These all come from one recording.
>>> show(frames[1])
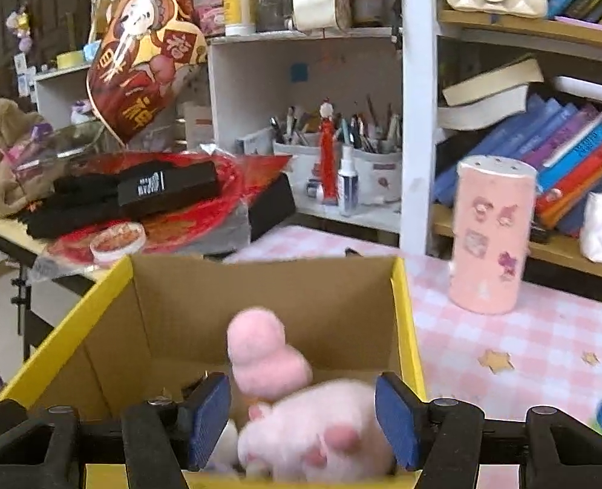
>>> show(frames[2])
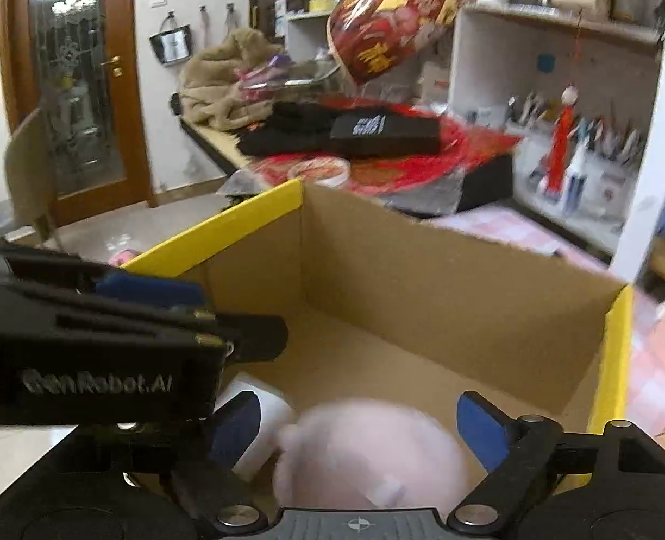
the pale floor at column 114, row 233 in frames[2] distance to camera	213.6 cm
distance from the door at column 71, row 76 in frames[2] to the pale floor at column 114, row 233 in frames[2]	105.6 cm
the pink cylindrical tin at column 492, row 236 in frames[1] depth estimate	43.9 cm
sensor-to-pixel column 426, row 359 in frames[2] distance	29.8 cm
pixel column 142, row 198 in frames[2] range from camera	243.5 cm
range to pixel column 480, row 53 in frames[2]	64.0 cm
